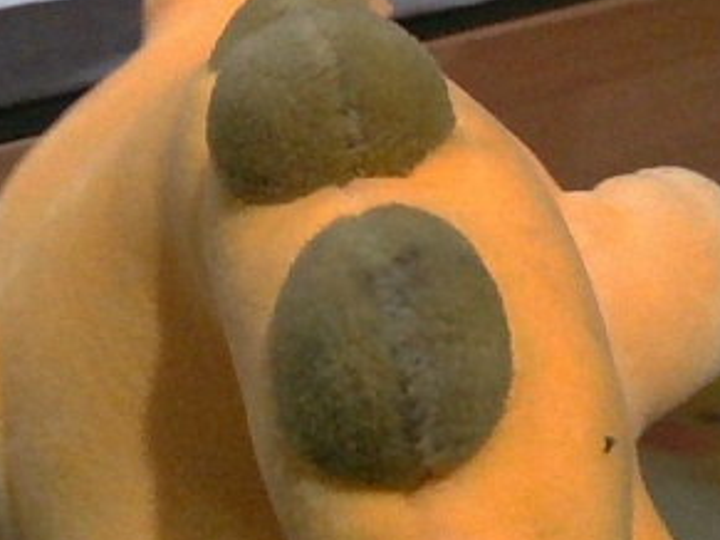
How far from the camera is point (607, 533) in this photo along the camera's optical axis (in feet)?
0.237

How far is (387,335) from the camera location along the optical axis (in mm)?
69

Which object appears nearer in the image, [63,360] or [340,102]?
[340,102]

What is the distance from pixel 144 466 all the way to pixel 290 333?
2.51 inches

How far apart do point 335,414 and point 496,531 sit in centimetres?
1.4

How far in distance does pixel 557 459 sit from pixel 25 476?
0.093 m

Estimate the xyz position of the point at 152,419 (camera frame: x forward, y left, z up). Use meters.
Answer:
(0.126, 0.027, -0.019)

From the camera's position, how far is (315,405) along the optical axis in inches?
2.73

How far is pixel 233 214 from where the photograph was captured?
0.081 meters

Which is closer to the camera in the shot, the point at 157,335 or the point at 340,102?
the point at 340,102

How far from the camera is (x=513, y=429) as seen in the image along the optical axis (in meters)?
0.073

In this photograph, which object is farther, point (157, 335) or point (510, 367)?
point (157, 335)

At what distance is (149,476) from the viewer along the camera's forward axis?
12.7 centimetres

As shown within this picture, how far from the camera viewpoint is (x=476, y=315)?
0.072 metres

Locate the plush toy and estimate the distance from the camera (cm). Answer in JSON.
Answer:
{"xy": [387, 390], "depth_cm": 6.8}

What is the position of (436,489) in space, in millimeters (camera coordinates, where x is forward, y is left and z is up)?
(69, -5, -15)

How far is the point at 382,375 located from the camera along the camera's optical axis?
68 mm
